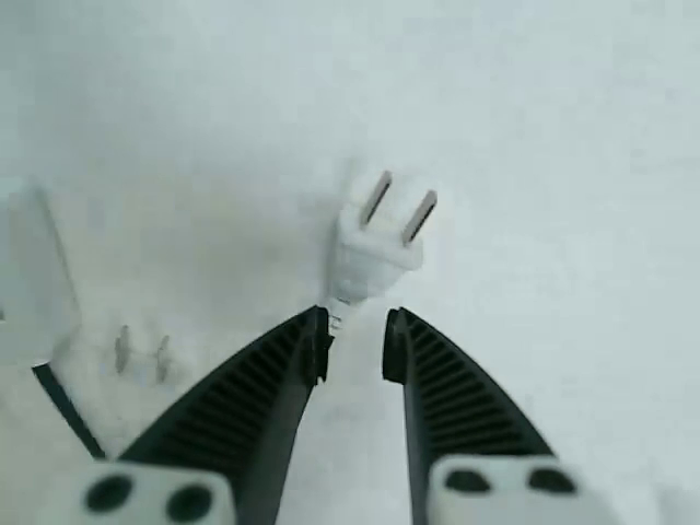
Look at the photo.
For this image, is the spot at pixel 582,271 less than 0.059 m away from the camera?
No
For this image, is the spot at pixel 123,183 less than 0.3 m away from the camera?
Yes
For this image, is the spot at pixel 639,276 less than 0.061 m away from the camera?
No
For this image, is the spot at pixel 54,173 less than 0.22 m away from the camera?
Yes
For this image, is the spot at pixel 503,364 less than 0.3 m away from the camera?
Yes
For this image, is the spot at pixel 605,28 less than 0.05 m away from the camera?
No
